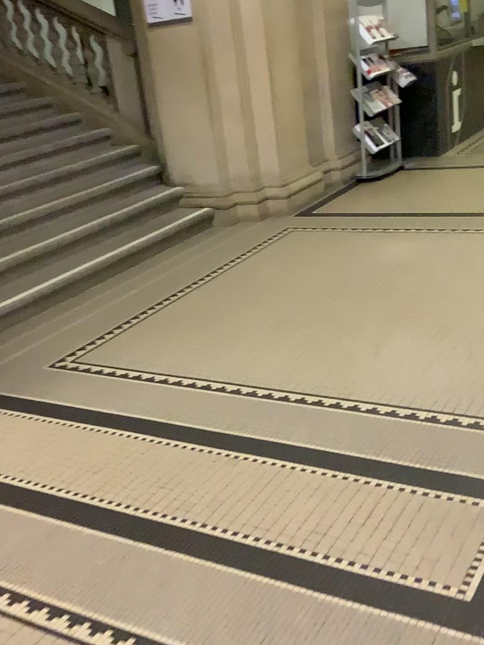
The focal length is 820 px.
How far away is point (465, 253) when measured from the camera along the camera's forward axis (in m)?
4.95

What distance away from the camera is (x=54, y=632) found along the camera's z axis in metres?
2.31

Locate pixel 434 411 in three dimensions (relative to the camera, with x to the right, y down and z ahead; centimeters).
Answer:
(75, 35, 324)

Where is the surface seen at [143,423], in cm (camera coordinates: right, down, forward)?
(-42, 43, 351)

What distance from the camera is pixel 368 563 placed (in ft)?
7.96

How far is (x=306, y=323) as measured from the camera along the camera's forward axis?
169 inches

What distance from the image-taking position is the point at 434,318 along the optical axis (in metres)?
4.12

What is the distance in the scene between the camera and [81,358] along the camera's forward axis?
4.28m

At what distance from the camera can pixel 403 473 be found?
9.36ft

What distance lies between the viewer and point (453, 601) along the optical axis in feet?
7.33

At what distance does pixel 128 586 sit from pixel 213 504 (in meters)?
0.47

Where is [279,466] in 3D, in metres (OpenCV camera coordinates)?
(0.14, 0.53, 3.03)

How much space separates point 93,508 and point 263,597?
2.68 ft

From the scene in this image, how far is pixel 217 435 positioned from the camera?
3.32m
